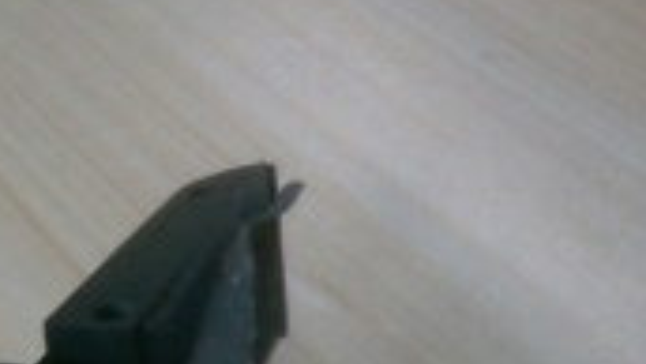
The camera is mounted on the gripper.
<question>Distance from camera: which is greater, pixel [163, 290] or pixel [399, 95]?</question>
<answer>Pixel [399, 95] is the farther one.</answer>
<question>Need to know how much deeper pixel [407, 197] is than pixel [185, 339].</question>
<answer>Approximately 60 millimeters.</answer>
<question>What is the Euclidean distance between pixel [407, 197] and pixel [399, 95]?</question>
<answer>Estimated: 19 millimeters.</answer>
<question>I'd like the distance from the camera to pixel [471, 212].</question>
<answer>Roughly 129 millimeters.</answer>
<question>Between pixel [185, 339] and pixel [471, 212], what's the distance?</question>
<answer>Roughly 67 millimeters.</answer>
